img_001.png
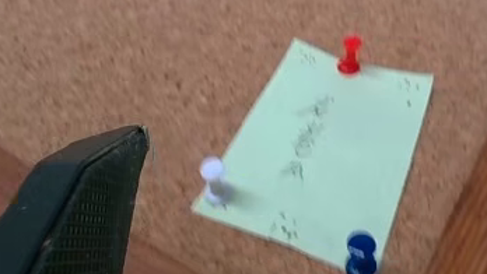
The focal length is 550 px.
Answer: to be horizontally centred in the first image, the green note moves left.
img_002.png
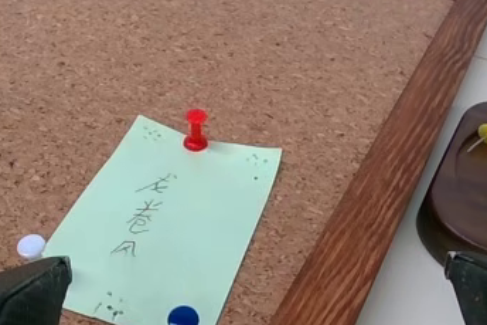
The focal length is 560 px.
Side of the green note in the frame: left.
